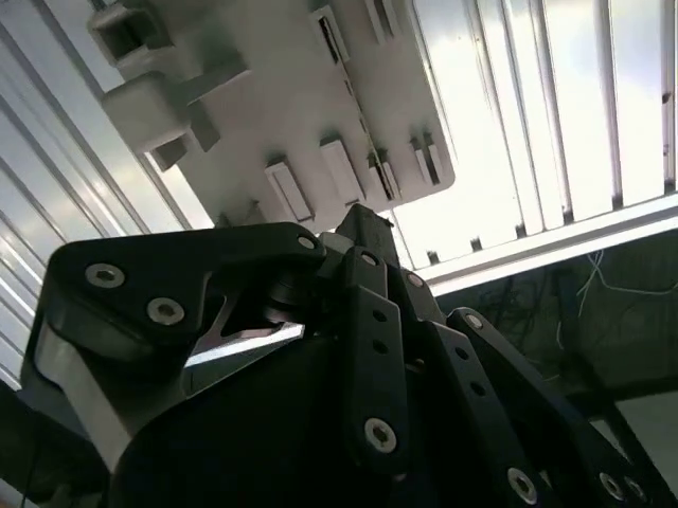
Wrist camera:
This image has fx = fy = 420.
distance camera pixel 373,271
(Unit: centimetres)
~12.0 cm.

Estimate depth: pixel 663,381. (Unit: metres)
~1.565 m.

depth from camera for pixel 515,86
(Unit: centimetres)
~30.5 cm.

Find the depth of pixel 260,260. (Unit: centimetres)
~10.2 cm.

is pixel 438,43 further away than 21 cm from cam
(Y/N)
Y.

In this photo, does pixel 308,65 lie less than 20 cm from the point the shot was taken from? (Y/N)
N.

